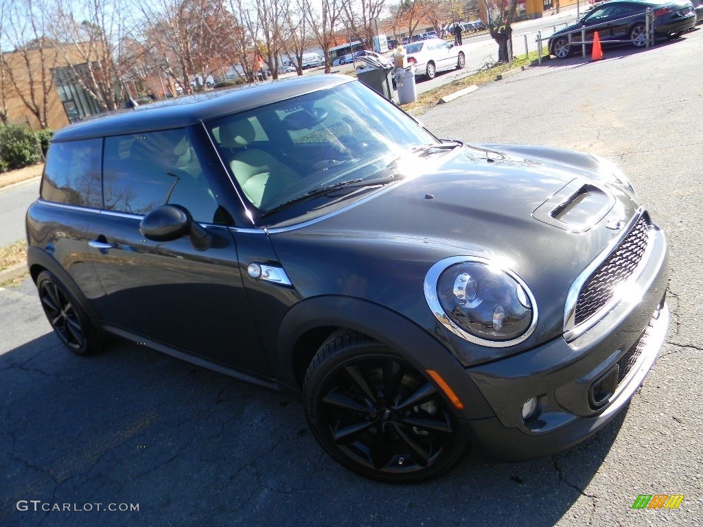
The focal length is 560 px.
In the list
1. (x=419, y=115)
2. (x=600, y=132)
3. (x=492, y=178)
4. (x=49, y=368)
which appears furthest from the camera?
(x=419, y=115)

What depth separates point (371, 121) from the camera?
3420mm

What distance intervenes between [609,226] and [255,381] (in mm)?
1844

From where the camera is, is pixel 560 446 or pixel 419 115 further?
pixel 419 115

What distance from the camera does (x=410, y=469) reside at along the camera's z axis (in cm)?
239

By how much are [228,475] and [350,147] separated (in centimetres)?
184

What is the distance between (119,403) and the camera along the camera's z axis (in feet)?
11.9

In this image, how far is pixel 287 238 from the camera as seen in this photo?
2.48 metres

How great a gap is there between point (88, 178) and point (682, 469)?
3607 millimetres

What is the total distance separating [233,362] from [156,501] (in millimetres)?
741

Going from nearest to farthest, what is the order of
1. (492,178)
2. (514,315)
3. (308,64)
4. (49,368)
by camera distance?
1. (514,315)
2. (492,178)
3. (49,368)
4. (308,64)

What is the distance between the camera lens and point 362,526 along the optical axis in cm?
228

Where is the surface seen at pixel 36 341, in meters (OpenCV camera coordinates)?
(-2.75, 0.68, 4.91)

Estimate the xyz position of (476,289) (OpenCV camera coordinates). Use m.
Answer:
(0.45, 0.09, 2.04)

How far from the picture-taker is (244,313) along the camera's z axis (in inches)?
105

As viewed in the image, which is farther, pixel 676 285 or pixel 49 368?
pixel 49 368

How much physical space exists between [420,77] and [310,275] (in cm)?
2191

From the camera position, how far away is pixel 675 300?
11.0ft

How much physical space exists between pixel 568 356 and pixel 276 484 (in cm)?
147

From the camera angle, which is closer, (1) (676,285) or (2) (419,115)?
(1) (676,285)

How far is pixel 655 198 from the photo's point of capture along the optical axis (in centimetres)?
490

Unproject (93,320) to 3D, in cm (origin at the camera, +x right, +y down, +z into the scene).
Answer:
(-183, 40, 398)

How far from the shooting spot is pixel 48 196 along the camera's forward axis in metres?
4.16
